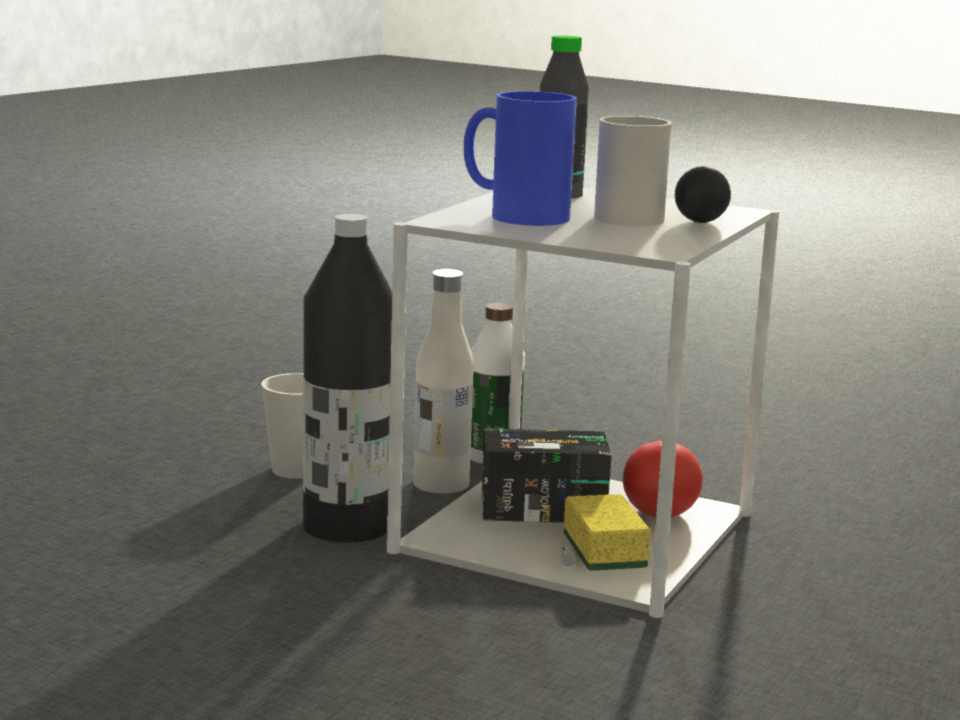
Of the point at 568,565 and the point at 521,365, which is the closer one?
the point at 568,565

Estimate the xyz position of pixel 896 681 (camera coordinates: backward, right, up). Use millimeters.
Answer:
(-1257, 341, -263)

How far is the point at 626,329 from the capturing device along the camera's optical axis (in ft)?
7.42

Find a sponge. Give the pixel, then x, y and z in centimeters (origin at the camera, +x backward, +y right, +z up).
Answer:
(606, 532), at (-141.5, 11.7, -15.9)

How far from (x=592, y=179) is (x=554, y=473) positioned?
2.03 m

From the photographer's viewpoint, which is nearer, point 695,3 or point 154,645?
point 154,645

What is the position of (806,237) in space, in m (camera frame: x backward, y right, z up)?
(-2.940, 0.625, 0.235)

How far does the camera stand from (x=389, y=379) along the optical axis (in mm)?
1463

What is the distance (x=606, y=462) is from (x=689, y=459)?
8.6cm

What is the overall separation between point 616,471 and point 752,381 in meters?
0.22

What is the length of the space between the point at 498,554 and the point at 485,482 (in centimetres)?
9.1

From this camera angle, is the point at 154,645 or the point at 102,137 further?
the point at 102,137

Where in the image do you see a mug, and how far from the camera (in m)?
[632, 170], 1.389 m

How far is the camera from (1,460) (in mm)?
1660

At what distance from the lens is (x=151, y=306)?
2.29 meters

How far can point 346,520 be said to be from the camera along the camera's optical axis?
1.48 metres

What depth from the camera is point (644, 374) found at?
2.05 m

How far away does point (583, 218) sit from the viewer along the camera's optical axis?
4.690 ft

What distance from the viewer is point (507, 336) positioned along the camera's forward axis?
167.4 centimetres
